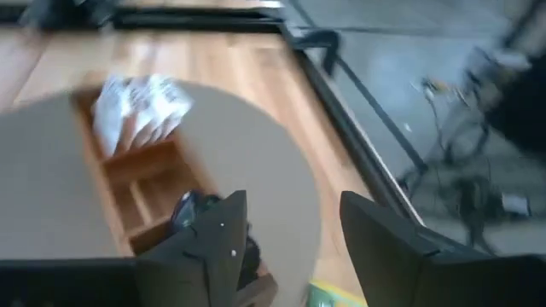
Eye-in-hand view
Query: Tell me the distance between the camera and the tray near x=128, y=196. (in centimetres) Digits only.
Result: 25.5
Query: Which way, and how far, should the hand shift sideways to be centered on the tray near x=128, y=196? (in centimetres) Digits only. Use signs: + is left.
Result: 14.3
